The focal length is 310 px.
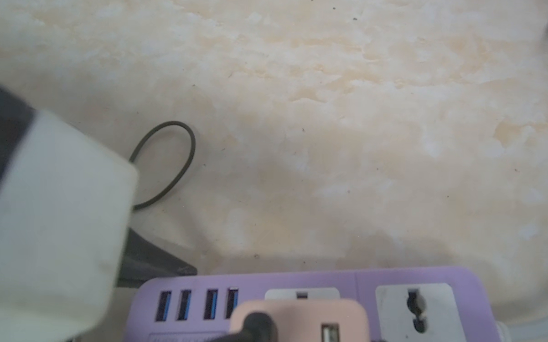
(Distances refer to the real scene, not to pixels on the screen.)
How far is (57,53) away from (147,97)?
98 millimetres

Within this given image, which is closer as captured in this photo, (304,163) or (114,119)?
(304,163)

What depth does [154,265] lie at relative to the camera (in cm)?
13.9

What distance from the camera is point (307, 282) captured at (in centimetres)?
12.7

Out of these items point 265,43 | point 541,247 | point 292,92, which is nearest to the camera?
point 541,247

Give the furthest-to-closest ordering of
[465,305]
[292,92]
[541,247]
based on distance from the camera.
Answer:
[292,92] > [541,247] > [465,305]

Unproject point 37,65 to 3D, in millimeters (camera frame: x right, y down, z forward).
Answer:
(-188, -79, 260)

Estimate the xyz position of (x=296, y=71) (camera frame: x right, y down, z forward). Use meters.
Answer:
(0.018, -0.070, 0.228)

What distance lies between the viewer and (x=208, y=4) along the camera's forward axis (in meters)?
0.275

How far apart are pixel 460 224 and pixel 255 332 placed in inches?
5.63

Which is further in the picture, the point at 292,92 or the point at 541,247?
the point at 292,92

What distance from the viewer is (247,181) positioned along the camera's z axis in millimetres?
192

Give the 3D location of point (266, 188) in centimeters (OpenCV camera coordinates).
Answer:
(-0.4, 1.0, 18.8)

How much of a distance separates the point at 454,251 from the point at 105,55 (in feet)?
0.925

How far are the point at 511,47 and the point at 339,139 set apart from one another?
0.153m

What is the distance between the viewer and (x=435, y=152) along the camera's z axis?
185 millimetres

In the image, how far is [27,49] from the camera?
0.271 m

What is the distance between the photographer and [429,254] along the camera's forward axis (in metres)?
0.159

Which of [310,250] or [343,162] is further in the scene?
[343,162]

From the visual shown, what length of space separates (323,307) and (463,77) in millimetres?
203

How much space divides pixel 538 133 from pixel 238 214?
0.640 ft

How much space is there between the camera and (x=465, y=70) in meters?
0.211

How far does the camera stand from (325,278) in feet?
0.417
